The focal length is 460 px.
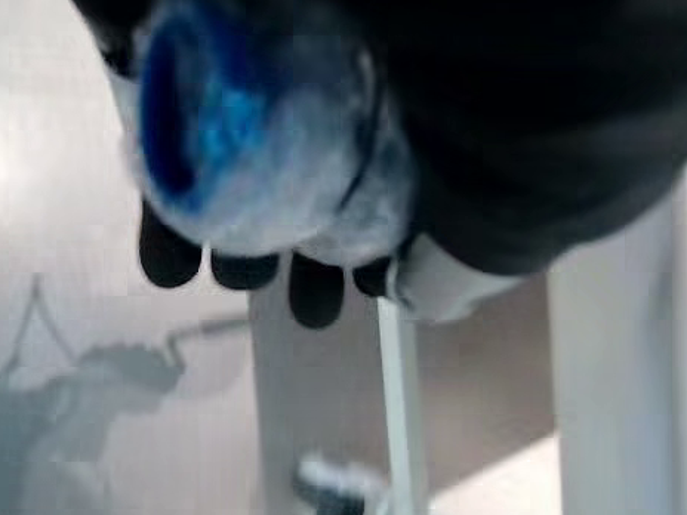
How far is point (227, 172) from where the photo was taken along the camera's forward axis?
85 millimetres

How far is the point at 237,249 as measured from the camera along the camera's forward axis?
92mm

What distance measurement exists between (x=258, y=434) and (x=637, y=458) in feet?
1.551

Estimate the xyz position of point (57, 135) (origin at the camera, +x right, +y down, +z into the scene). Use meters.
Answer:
(-0.314, -0.133, 0.504)

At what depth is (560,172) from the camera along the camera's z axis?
69 mm

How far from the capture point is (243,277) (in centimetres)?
13.6

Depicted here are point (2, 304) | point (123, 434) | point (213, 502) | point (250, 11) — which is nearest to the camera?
point (250, 11)

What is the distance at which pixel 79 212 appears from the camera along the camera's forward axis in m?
0.506

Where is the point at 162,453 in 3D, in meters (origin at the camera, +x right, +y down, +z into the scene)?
(-0.223, 0.240, 0.525)

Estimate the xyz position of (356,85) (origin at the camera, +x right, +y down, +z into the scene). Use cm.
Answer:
(0.2, -2.9, 8.3)

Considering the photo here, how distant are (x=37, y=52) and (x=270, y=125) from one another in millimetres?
563

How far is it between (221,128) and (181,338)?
0.519 meters

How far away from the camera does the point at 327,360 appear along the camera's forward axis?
685mm

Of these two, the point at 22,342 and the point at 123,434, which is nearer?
the point at 22,342

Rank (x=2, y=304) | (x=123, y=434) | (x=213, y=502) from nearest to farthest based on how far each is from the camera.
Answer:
(x=2, y=304) → (x=123, y=434) → (x=213, y=502)

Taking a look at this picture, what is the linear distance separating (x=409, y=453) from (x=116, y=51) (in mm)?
517

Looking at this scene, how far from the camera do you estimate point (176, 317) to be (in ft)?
1.814

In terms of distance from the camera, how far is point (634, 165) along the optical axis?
0.067 metres

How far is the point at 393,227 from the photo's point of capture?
10.4 centimetres

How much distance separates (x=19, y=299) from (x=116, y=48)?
1.572 feet

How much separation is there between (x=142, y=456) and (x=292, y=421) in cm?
21.0

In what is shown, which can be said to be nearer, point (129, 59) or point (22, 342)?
point (129, 59)
